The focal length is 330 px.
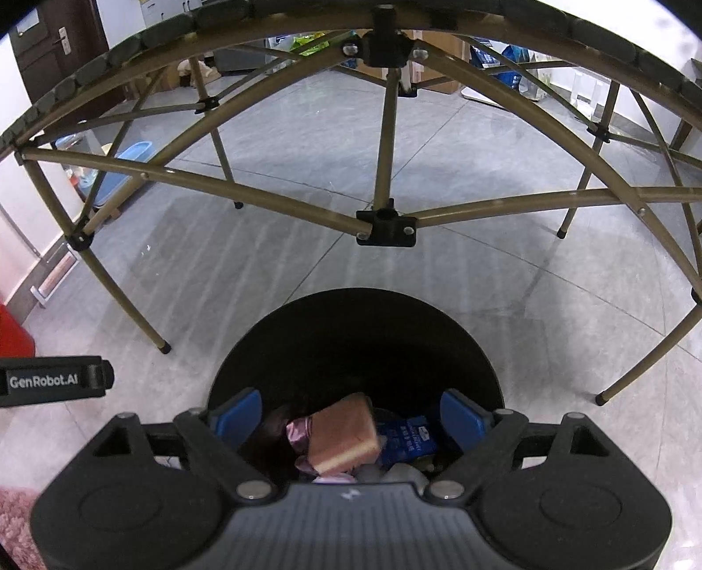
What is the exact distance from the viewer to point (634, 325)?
52.6 centimetres

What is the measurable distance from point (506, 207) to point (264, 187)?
29.98 inches

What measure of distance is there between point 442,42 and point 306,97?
0.692 m

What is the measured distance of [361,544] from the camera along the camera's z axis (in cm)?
3.9

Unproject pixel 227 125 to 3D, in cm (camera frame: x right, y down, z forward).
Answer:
(-52.9, -70.2, 123.7)

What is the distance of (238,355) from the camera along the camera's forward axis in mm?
247

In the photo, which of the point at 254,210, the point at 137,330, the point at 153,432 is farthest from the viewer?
the point at 254,210

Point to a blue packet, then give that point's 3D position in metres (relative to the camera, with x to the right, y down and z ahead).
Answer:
(406, 441), at (0.068, 0.190, 0.363)

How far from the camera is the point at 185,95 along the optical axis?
1828mm

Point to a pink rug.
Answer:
[16,510]

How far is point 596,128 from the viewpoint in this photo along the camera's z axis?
1.471 ft

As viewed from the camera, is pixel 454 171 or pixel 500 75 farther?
pixel 500 75

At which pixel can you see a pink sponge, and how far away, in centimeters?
(345, 439), 31.5 centimeters

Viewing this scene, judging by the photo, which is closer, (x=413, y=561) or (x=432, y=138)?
(x=413, y=561)

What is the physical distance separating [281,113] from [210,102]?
772 millimetres

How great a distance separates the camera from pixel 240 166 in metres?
0.964

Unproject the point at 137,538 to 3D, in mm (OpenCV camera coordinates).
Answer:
(-35, 40, 32)

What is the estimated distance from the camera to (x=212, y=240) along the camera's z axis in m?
0.748

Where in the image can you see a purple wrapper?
(298, 433)

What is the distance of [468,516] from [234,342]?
57.5 cm

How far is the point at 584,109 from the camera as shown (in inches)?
48.47

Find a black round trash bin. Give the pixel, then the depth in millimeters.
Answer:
[351,333], 317 millimeters
